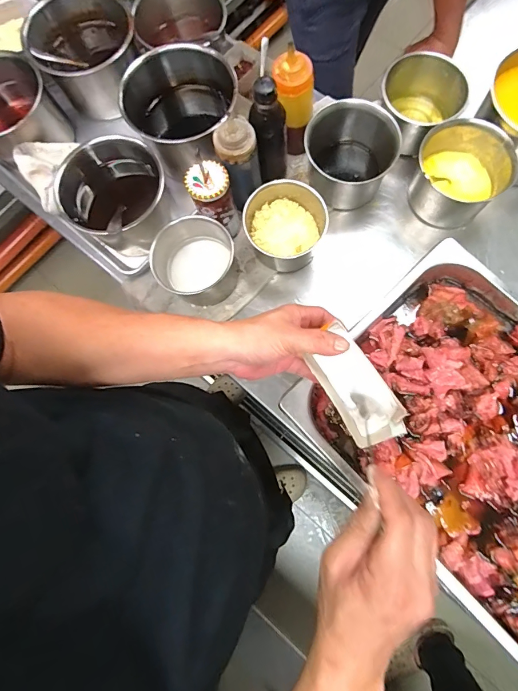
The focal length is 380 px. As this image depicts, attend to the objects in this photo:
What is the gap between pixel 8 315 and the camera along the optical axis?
1.218ft

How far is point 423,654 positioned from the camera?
1.206 m

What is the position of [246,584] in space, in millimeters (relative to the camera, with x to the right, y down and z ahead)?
(-9, 223, 381)

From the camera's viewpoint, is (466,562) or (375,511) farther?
(466,562)

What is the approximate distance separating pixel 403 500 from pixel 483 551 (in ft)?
1.004

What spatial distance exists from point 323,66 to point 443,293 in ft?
2.494

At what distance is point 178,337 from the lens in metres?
0.389

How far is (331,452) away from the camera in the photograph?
0.471 meters

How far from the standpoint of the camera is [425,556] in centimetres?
26.3

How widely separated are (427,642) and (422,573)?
4.241ft

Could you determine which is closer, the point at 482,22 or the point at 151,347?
the point at 151,347

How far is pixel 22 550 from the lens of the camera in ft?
0.746

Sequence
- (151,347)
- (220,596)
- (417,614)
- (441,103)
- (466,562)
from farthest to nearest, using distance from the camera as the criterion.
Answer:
1. (441,103)
2. (466,562)
3. (151,347)
4. (220,596)
5. (417,614)

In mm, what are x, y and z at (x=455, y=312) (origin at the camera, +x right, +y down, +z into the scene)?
(275, -49, 514)

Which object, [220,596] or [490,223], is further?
[490,223]

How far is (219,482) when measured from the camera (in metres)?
0.383

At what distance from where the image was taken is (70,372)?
388 millimetres

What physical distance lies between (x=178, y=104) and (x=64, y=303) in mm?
503

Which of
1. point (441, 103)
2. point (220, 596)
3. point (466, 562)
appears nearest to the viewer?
point (220, 596)

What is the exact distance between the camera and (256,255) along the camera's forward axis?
0.625 m

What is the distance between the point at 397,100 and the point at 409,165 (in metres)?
0.126

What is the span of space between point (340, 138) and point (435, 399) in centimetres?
44.5

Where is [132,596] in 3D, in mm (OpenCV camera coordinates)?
(-85, 170, 283)
